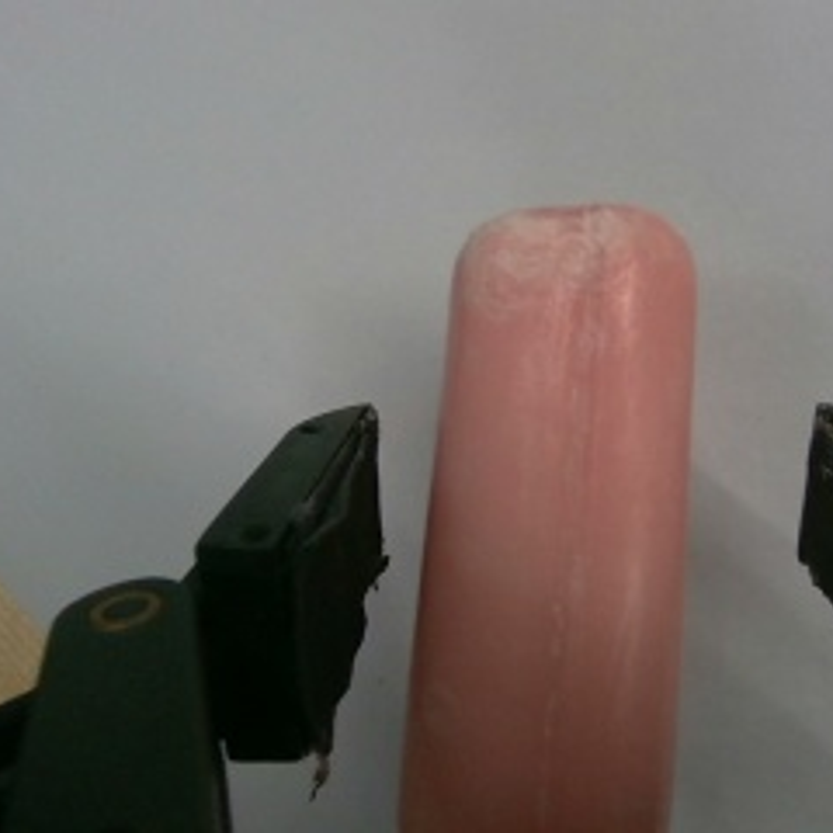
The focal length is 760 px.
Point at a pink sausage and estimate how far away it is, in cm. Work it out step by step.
Location: (543, 702)
Endpoints: (432, 512), (685, 531)
Size in pixels = √((685 - 432)² + (531 - 512)²) = 254 px
Actual size ≈ 2.8 cm
Depth = focal length · actual size / size in pixels = 760 · 2.8 / 254 = 8.4 cm
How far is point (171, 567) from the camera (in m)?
0.137
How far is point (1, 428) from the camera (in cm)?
14.4
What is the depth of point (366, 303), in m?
0.145
